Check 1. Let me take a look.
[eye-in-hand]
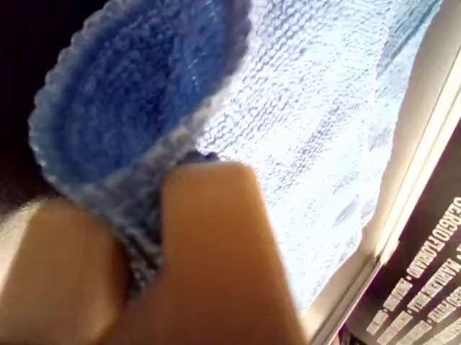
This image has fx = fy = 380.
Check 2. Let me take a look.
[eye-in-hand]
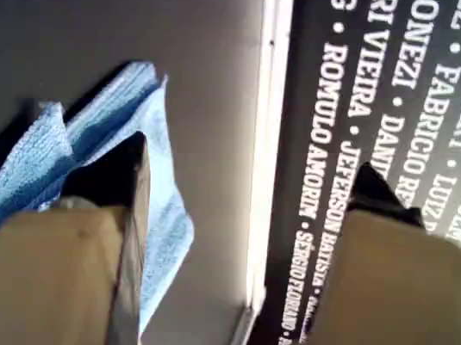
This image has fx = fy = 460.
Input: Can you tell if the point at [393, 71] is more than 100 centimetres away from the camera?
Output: no
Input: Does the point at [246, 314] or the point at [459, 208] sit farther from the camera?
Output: point at [246, 314]
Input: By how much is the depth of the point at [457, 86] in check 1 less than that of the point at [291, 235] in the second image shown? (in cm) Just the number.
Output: 44.7
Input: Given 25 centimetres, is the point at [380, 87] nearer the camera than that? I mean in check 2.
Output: no
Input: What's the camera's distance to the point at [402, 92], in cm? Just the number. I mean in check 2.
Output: 57.2
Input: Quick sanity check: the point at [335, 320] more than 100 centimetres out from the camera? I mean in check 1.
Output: no
